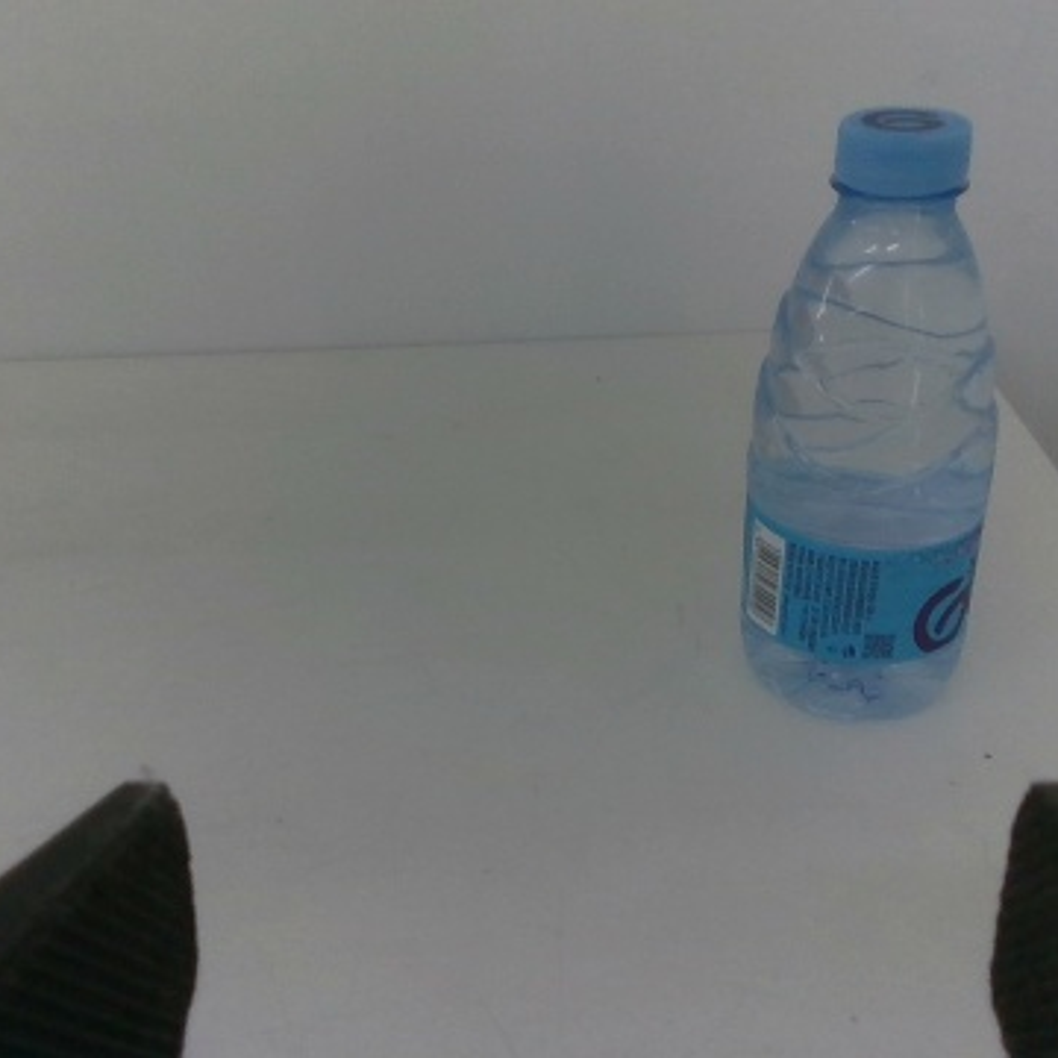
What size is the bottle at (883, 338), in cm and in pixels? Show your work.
Physical size ≈ 17.0 cm
Opposite edges: (844, 717), (908, 109)
Size in the image = √((908 − 844)² + (717 − 109)²) = 611 px
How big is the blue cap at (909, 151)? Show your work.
Physical size ≈ 3.0 cm
Opposite edges: (836, 151), (968, 151)
Size in the image = 968 − 836 = 132 px
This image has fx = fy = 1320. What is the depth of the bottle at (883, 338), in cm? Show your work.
Depth = focal length × physical size ÷ size in the image = 1320 × 17.0 ÷ 611 = 36.7 cm
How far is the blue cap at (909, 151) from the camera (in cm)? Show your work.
Depth = focal length × physical size ÷ size in the image = 1320 × 3.0 ÷ 132 = 30.0 cm
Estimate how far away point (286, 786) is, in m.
0.377
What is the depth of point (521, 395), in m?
0.601
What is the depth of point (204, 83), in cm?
56.6
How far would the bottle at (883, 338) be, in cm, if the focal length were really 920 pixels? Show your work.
Depth = focal length × physical size ÷ size in the image = 920 × 17.0 ÷ 611 = 25.6 cm
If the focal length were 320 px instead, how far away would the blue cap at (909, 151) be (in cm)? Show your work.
Depth = focal length × physical size ÷ size in the image = 320 × 3.0 ÷ 132 = 7.3 cm
